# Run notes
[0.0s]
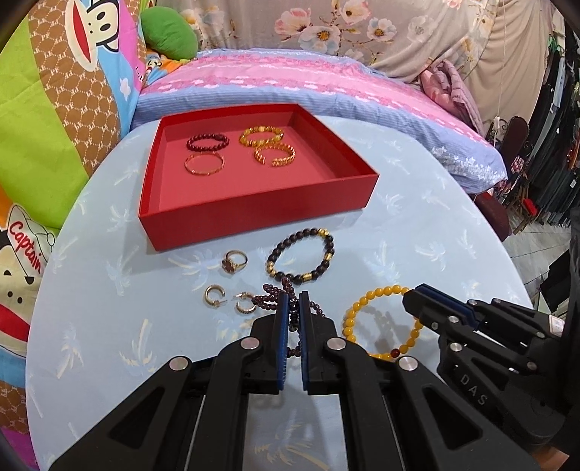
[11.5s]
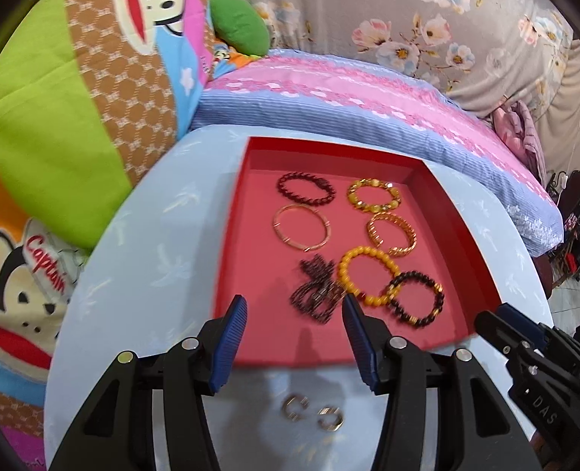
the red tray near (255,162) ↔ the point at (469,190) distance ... 39.6cm
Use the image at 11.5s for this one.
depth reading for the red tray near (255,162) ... 28.2cm
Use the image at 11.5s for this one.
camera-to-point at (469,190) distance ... 34.5cm
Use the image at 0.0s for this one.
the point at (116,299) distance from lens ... 16.2cm
